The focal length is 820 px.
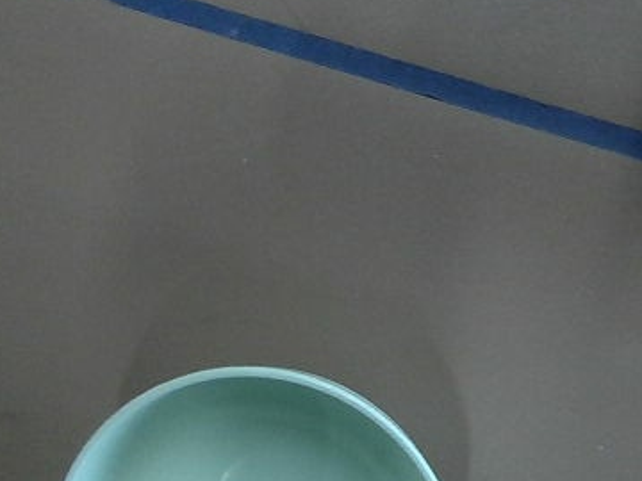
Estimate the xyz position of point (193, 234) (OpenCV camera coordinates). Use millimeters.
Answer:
(-48, -2, 320)

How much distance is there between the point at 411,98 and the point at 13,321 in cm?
17.7

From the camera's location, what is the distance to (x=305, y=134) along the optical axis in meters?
0.310

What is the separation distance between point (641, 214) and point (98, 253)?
205mm

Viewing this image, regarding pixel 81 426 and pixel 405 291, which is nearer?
pixel 405 291

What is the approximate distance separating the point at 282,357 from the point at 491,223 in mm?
94

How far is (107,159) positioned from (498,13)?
156 mm

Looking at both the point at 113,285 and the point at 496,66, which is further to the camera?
the point at 113,285

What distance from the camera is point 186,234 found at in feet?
1.050

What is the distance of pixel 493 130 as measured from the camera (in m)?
0.298

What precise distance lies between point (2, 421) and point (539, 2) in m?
0.261

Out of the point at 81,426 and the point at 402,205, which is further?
the point at 81,426

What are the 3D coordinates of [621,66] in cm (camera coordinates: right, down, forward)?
(10.8, -6.2, 28.9)

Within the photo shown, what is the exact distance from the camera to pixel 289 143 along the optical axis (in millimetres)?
311

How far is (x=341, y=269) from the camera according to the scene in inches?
12.24

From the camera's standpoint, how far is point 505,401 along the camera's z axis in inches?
11.96

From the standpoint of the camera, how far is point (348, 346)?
31.3cm

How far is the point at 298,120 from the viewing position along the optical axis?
310 millimetres

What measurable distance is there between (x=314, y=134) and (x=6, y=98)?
120mm

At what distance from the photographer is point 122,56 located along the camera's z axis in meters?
0.320

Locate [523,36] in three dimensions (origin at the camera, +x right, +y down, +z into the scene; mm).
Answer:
(73, -74, 294)
